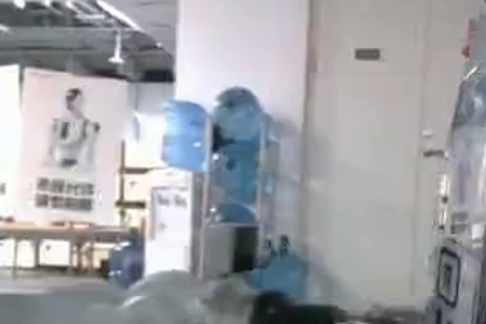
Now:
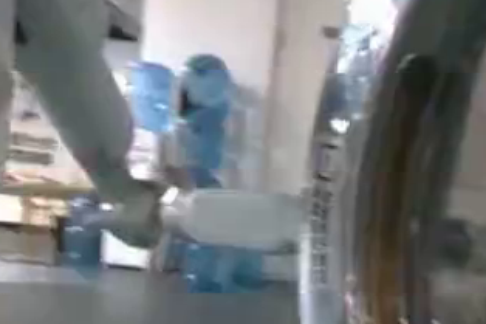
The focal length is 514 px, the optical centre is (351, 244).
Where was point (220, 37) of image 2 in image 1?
[251, 70]
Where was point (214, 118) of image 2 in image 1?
[247, 152]
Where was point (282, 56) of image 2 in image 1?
[314, 83]
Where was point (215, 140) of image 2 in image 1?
[250, 174]
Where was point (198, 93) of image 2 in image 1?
[230, 128]
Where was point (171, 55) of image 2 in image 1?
[202, 92]
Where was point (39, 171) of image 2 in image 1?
[82, 216]
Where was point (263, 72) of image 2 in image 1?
[297, 100]
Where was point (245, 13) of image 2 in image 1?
[275, 43]
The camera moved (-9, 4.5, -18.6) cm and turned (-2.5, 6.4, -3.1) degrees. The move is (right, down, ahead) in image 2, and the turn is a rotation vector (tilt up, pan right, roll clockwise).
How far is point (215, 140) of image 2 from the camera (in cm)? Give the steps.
Same point in image 1: (250, 174)
Lens distortion: small
Corrected for the turn = (250, 174) rotated by (2.5, -6.4, 3.1) degrees = (193, 141)
Shift in x = 193 - 215 = -22 px
Pixels from centre = 193 - 351 = -158 px
Depth = (focal length * move right - pixels from centre * move ahead) / shift = (514 * (-9) - (-158) * (-18.6)) / (-22) = (-4626 - 2938.8) / (-22) = -7564.8 / (-22) = 343.9 cm
